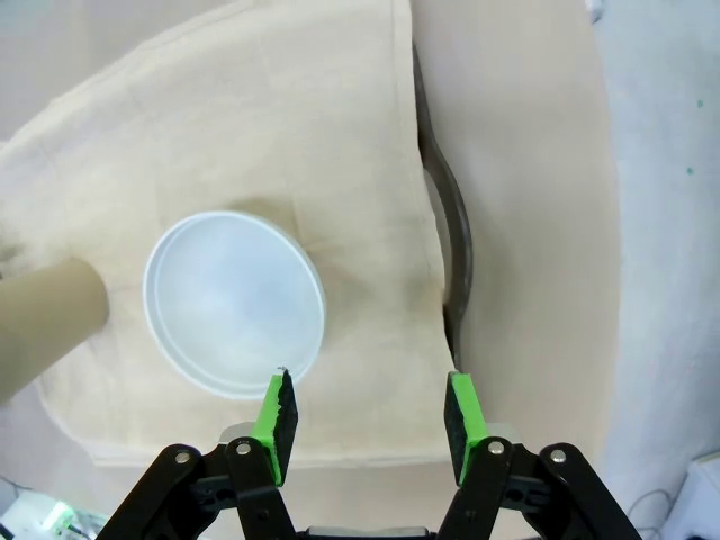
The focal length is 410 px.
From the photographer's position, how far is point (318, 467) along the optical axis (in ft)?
1.043

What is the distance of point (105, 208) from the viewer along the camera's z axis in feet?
0.875

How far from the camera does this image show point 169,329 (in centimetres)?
23.9

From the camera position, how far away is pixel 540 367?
27.1cm

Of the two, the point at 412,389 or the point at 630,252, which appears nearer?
the point at 412,389

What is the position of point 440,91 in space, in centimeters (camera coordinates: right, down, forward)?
(4.8, -11.3, 22.8)

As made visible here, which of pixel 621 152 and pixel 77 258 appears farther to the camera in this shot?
pixel 621 152

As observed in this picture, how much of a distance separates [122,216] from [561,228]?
311 mm

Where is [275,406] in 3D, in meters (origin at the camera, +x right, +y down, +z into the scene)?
(-0.027, 0.041, 0.123)

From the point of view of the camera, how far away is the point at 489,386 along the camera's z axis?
27.9 cm

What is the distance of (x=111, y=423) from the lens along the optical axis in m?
0.317

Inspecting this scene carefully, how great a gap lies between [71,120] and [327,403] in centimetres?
29.4

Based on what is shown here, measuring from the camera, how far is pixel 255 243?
257 millimetres

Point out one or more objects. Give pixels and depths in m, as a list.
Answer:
- bowl (234, 305): 0.265 m

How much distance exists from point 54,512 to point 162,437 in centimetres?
66.8

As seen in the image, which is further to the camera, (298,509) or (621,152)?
(621,152)

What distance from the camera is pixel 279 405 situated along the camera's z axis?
0.125 m

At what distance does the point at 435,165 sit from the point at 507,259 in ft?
0.264
